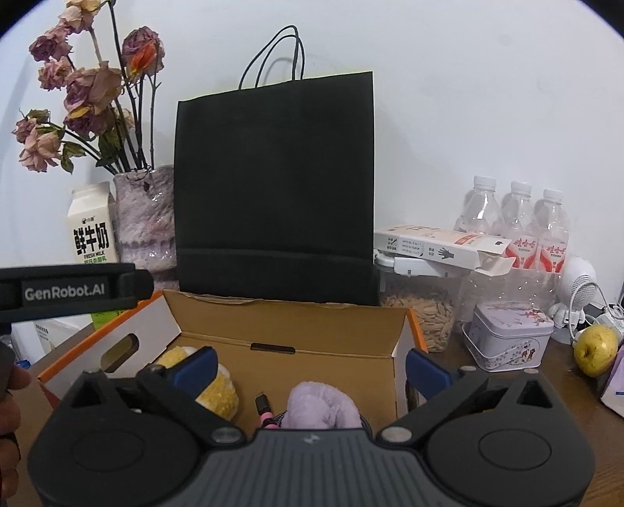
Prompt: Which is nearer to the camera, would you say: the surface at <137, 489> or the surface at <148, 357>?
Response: The surface at <137, 489>.

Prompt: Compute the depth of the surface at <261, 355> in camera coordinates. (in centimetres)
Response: ~35.4 cm.

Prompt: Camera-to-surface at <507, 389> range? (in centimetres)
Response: ~7.3 cm.

